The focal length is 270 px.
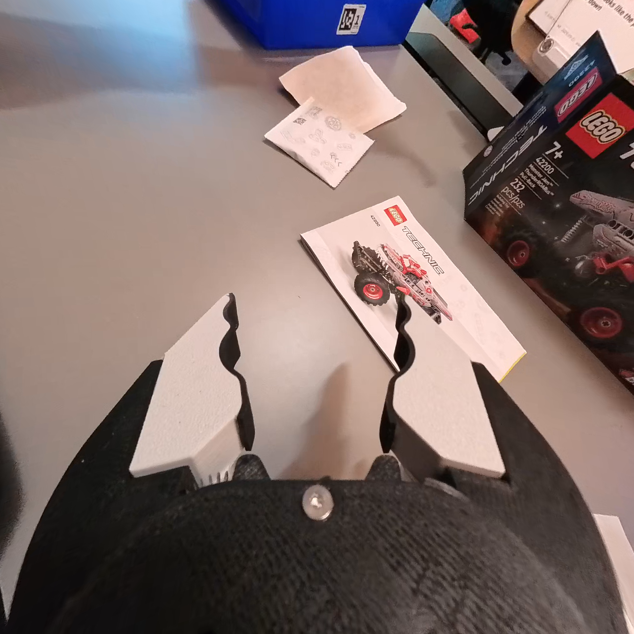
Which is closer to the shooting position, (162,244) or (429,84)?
(162,244)

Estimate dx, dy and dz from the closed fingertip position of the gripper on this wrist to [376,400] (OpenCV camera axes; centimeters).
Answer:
(4.3, 7.5, 4.1)

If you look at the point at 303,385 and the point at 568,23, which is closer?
the point at 303,385

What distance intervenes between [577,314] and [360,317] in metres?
0.231

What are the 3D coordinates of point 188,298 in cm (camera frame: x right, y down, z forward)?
(-9.0, -1.3, 18.7)

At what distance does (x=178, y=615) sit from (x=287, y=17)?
471mm

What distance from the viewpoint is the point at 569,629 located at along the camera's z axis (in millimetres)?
37

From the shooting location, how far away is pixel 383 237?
0.255 meters

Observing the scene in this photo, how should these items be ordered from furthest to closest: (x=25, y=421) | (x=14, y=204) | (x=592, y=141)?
(x=592, y=141) → (x=14, y=204) → (x=25, y=421)

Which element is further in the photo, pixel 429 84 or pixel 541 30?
pixel 429 84

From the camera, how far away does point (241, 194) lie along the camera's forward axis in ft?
0.768

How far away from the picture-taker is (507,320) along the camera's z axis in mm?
258

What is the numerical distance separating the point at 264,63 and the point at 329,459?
0.427 meters

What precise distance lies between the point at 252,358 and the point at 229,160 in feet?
0.617

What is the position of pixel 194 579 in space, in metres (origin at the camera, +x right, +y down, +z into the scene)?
(-0.019, 0.040, 0.041)

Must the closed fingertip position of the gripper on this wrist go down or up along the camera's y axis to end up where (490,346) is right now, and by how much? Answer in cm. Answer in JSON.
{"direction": "down", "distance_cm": 4.1}

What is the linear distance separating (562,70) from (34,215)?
1.461ft

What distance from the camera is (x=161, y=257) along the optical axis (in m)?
0.193

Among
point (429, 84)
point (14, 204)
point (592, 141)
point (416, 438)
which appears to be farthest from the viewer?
point (429, 84)

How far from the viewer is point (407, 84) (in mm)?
393

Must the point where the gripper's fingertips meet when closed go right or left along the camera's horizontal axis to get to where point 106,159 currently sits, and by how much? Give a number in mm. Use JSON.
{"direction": "left", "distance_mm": 168}

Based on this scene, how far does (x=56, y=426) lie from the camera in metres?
0.142

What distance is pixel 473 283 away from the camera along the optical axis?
267mm

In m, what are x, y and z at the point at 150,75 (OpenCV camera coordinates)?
(-0.163, -0.237, 0.261)

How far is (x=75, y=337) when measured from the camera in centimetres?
16.0

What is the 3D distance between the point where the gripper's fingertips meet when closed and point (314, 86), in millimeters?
293
